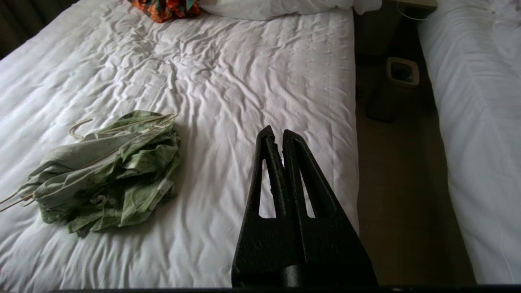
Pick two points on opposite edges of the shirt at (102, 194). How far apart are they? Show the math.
Actual size ~ 20.2 cm
Edge pixels: (77, 141), (118, 227)
Size in the image = sqrt((118 - 77)**2 + (227 - 141)**2) = 95 px
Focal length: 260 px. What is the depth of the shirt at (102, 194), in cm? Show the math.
Distance = focal length * actual size / size in the image = 260 * 20.2 / 95 = 55.3 cm
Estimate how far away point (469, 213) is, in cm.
83.8
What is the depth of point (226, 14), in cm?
106.2
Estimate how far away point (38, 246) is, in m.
0.525
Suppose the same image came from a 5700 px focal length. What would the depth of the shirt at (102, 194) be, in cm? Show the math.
Distance = focal length * actual size / size in the image = 5700 * 20.2 / 95 = 1212.0 cm
